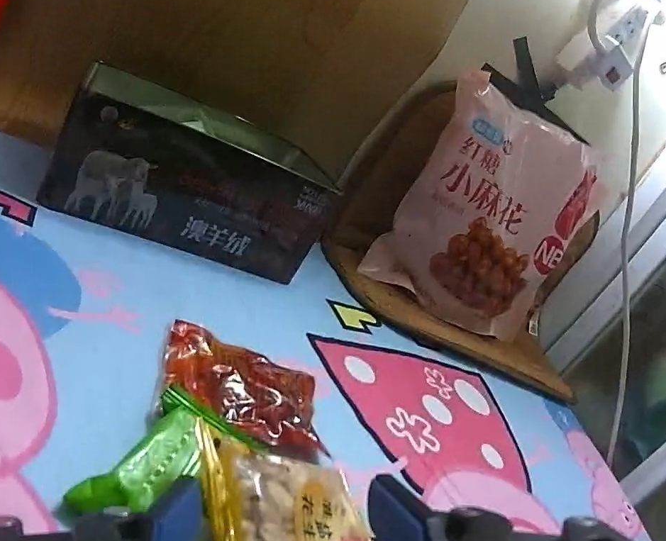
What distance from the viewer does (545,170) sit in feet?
1.677

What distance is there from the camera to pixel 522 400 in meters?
0.498

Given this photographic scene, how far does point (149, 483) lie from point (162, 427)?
29 millimetres

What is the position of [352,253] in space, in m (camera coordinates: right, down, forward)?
(0.020, -0.018, 0.551)

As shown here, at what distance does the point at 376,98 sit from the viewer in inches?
19.33

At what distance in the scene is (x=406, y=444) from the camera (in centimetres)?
31.7

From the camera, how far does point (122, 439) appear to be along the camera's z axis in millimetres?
199

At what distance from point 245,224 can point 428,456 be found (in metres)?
0.201

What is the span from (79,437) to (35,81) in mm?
337

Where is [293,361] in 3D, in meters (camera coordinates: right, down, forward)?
(-0.024, 0.056, 0.323)

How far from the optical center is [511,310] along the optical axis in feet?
1.837

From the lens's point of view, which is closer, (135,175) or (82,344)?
(82,344)

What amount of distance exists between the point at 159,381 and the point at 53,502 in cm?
9.1

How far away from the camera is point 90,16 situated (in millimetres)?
367

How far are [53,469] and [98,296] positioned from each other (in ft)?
0.390

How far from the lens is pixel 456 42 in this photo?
49.2 centimetres

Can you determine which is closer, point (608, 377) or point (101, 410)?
point (101, 410)

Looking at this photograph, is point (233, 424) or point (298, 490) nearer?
point (298, 490)

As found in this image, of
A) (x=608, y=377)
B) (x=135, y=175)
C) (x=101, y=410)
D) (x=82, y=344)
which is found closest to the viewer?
(x=101, y=410)

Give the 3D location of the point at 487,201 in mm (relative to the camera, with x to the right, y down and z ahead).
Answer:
(150, -71, 498)

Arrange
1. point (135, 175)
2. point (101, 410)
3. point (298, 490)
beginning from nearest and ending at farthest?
point (298, 490)
point (101, 410)
point (135, 175)

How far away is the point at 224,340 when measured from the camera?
300mm

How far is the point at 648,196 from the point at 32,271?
0.757 metres
